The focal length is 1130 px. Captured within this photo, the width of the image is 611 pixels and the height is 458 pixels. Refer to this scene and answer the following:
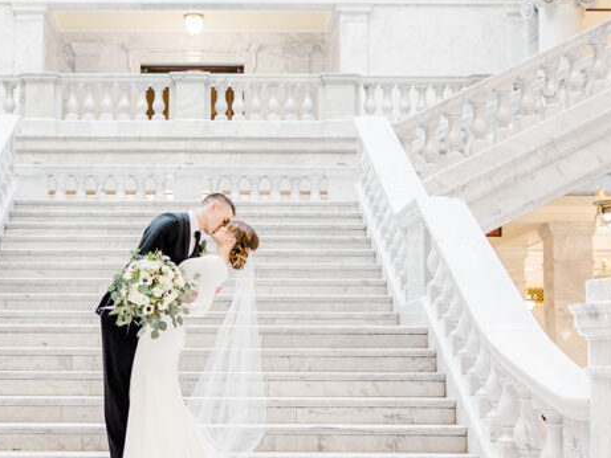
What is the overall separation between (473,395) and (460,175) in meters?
4.89

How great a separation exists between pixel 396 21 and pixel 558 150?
9.01 metres

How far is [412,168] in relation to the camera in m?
10.9

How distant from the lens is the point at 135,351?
631 centimetres

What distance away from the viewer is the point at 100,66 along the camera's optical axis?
2296cm

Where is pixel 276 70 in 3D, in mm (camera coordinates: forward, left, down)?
(22942, 597, -3195)

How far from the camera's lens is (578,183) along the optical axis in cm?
1229

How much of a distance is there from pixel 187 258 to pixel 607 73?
7.30 metres

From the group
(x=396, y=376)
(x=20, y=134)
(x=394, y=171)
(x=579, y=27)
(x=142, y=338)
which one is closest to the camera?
(x=142, y=338)

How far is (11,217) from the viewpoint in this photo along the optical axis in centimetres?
1162

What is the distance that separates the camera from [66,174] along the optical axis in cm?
1313

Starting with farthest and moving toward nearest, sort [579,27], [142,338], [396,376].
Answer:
[579,27] → [396,376] → [142,338]

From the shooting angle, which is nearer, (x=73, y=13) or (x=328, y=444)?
(x=328, y=444)

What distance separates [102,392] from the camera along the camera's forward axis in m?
7.41

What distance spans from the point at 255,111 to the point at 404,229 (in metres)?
7.60

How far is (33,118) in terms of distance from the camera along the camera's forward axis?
15.4 metres

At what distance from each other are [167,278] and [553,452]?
2190 mm

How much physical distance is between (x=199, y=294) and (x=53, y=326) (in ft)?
7.63

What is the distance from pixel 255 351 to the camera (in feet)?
21.9

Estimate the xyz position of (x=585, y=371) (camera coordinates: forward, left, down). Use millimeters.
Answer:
(5658, -1348, 692)

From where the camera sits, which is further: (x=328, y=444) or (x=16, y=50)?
(x=16, y=50)

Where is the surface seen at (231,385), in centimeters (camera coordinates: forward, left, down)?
(666, 44, 92)

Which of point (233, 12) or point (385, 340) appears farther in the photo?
point (233, 12)
